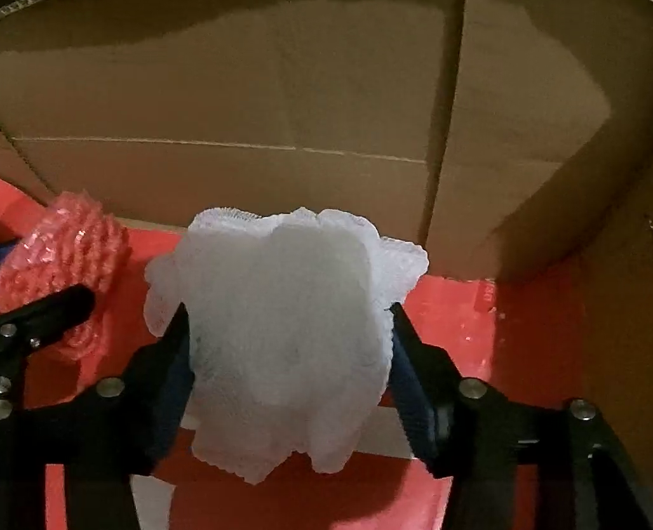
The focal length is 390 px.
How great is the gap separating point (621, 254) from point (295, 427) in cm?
11.8

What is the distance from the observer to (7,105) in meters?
0.12

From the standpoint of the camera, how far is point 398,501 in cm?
13.4

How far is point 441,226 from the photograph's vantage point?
0.14 meters

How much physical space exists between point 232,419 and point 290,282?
4.4cm

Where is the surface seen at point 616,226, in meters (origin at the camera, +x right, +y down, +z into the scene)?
(0.102, -0.009, 0.109)

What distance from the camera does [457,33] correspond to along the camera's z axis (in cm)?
7.5

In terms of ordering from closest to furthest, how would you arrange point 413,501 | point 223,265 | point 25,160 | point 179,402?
point 179,402
point 223,265
point 413,501
point 25,160

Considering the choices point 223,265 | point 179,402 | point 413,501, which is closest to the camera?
point 179,402

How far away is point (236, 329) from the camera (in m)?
0.11

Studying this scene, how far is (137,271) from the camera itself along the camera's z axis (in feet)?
0.61

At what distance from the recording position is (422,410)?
0.08 m

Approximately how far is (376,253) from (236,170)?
6.4 cm

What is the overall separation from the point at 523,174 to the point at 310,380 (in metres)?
0.09

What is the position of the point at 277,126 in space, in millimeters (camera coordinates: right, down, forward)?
(-15, -43, 116)

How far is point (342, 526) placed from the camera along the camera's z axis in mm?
130

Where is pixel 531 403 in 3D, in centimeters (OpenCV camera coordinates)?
(8.3, 5.8, 13.6)

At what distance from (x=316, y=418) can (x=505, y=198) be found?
9.1 centimetres

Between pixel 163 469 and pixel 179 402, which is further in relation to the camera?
pixel 163 469

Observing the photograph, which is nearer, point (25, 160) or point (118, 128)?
point (118, 128)

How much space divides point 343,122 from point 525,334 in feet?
0.39

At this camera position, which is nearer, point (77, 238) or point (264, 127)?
point (264, 127)

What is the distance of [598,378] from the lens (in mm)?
109
